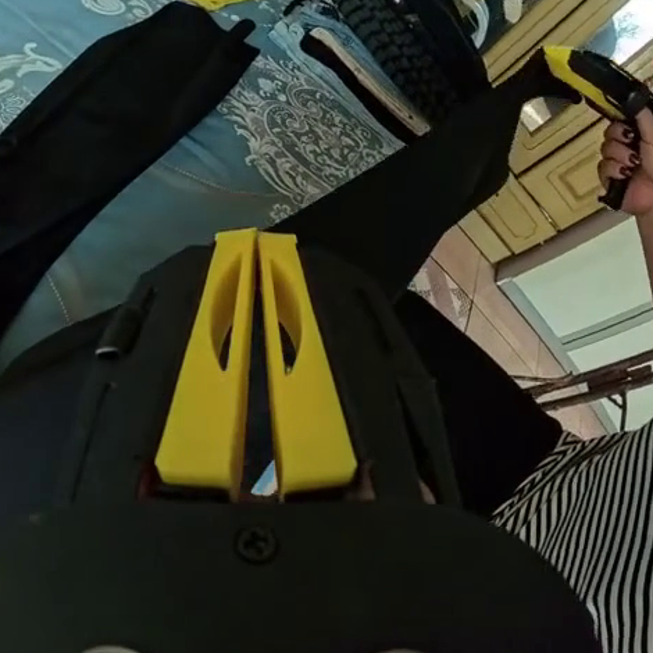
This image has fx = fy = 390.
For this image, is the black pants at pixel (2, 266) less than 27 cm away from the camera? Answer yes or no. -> No.
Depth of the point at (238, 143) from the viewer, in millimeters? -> 590 mm.
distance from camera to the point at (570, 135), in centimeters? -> 159.3 cm.
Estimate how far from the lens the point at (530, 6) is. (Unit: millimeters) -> 1191 mm.
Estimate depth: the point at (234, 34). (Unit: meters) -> 0.656 m.
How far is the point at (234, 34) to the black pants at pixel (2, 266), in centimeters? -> 66.8 cm.
